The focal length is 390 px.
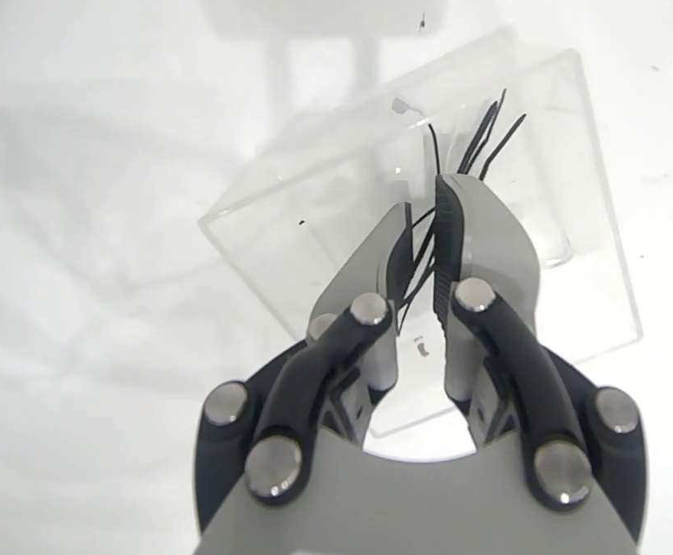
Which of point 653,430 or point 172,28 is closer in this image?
point 172,28

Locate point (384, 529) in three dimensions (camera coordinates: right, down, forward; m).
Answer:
(0.007, 0.034, 0.059)

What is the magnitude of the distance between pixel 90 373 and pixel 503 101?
0.205 metres

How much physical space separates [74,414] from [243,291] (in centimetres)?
11.7

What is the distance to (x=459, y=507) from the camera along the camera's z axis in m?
0.059

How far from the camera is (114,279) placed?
0.539 ft

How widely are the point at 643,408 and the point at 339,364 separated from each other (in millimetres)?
209

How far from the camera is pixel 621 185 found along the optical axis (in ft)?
0.404

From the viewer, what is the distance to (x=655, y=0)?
0.285 feet

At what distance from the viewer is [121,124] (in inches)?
5.01

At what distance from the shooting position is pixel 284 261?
0.154m

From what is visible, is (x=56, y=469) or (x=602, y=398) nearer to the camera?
(x=602, y=398)

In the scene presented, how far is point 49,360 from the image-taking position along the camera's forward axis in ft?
0.637

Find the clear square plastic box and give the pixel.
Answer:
(573, 295)

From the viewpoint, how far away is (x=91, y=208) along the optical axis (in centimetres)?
14.7

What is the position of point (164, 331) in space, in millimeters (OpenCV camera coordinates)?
(-67, 21, 178)

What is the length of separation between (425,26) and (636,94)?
75 millimetres

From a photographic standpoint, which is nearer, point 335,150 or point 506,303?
point 506,303
